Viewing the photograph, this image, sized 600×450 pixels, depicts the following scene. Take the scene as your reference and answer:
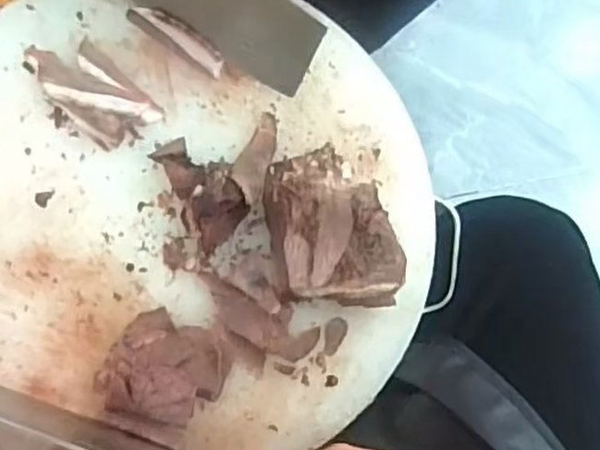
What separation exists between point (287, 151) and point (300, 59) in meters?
0.07

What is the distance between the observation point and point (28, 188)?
449 millimetres

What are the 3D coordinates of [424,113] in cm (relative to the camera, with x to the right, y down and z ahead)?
(18.2, -16.2, 96.0)

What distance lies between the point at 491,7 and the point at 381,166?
0.62 meters

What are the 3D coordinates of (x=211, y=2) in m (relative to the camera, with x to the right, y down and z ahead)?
(-0.057, -0.143, 0.435)

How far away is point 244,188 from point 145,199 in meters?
0.07

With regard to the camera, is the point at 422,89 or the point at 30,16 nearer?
the point at 30,16

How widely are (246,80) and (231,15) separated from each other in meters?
0.05

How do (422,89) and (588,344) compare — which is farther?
(422,89)

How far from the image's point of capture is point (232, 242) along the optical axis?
17.82 inches

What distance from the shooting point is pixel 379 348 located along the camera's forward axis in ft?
1.47

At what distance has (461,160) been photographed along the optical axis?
0.96m

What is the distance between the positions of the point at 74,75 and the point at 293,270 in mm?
201

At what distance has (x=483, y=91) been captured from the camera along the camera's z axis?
0.96 metres

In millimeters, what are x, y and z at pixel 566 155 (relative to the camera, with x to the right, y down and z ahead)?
(389, -101, 952)

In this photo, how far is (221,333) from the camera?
0.44 meters

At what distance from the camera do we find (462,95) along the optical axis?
3.158 feet

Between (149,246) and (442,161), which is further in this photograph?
(442,161)

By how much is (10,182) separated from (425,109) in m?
0.65

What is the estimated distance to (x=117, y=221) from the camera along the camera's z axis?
45.1 centimetres

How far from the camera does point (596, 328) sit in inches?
18.00
